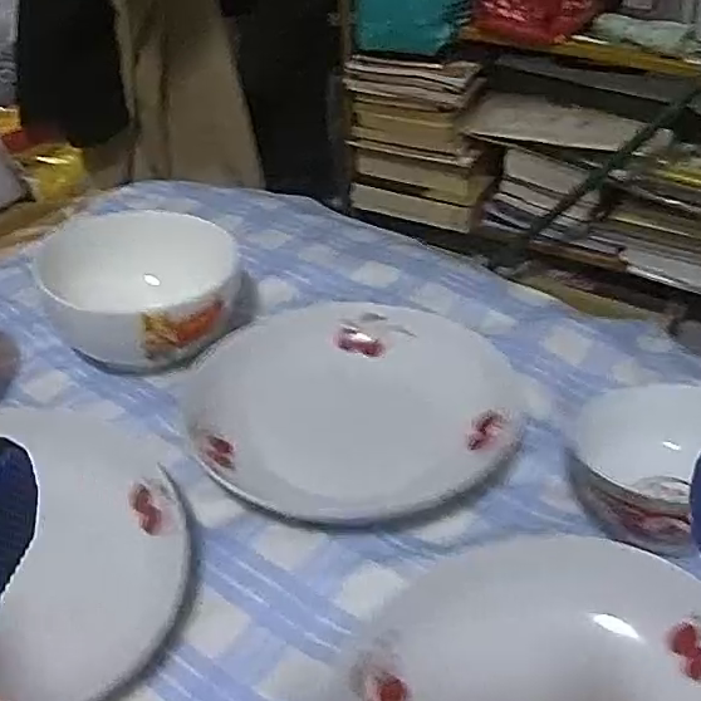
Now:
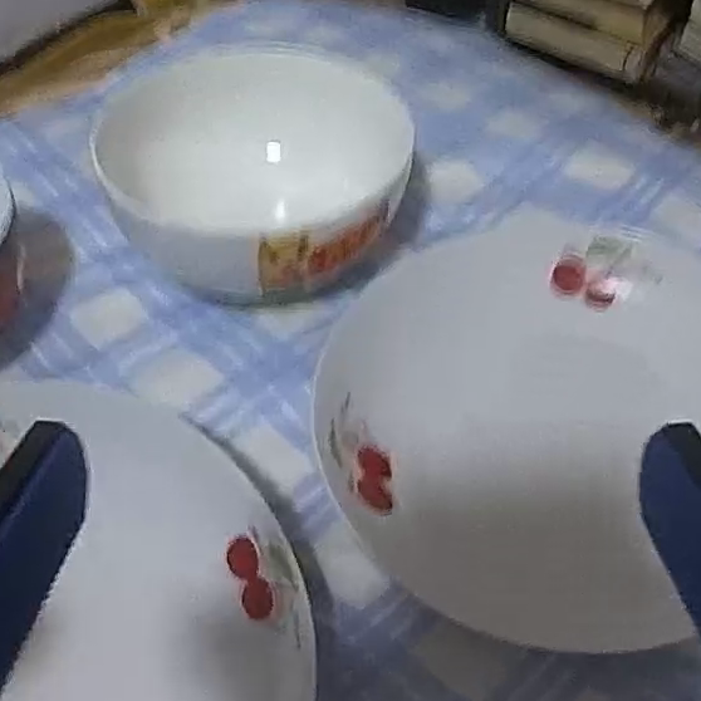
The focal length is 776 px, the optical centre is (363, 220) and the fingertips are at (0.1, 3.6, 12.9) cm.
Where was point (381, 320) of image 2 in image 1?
[220, 368]
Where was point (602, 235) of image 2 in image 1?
[368, 310]
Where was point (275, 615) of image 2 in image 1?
[162, 527]
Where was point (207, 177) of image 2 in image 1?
[109, 291]
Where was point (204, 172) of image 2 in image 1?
[107, 289]
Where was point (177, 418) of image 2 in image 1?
[97, 423]
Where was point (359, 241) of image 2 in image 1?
[207, 324]
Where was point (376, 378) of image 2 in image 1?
[218, 400]
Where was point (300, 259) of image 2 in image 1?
[169, 331]
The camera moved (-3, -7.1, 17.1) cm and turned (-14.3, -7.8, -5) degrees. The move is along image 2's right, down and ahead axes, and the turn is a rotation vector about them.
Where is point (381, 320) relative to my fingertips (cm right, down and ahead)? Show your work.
Match in image 1: (220, 368)
Lens distortion: small
Corrected for the turn = (220, 368) rotated by (14.3, 7.8, 5) degrees = (325, 164)
Parallax in y = 164 - 320 = -156 px
Pixels from centre = 164 - 220 = -56 px
Depth = (focal length · move down - pixels from centre · move ahead) / parallax = (776 · (-7.1) - (-56) · 17.1) / (-156) = (-5509.6 - (-957.6)) / (-156) = -4552 / (-156) = 29.2 cm
Right of the camera = (x - centre x) · depth / focal length = (381 - 363) · 29.2 / 776 = 0.7 cm
Down from the camera = (y - centre y) · depth / focal length = (320 - 220) · 29.2 / 776 = 3.8 cm
Offset = (right, down, depth) - fingertips = (0.7, 3.8, 29.2) - (0.1, 3.6, 12.9) = (0.6, 0.2, 16.3) cm
Would closing now pinch that exact spot? no
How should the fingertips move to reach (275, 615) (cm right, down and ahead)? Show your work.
Match in image 1: (162, 527)
Lens distortion: large, but it mostly cancels out here
Corrected for the turn = (162, 527) rotated by (14.3, 7.8, 5) degrees = (265, 302)
Parallax in y = 302 - 615 = -313 px
Pixels from centre = 302 - 220 = 82 px
Depth = (focal length · move down - pixels from centre · move ahead) / parallax = (776 · (-7.1) - 82 · 17.1) / (-313) = (-5509.6 - 1402.2) / (-313) = -6911.8 / (-313) = 22.1 cm
Right of the camera ≈ -2.8 cm
Down from the camera ≈ 12.4 cm
Offset = (right, down, depth) - fingertips = (-2.8, 12.4, 22.1) - (0.1, 3.6, 12.9) = (-2.9, 8.8, 9.2) cm
Would closing now pinch that exact spot? no
